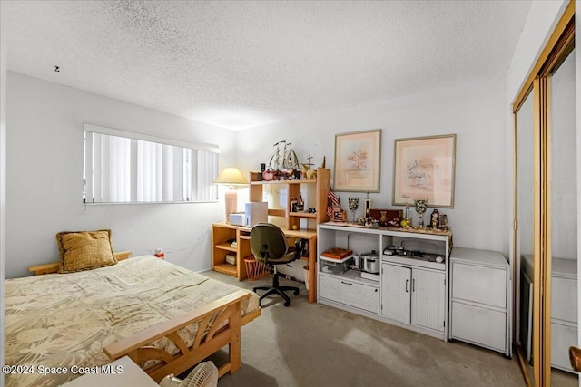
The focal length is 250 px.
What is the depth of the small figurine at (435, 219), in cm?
261.0
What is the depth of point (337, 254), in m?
3.023
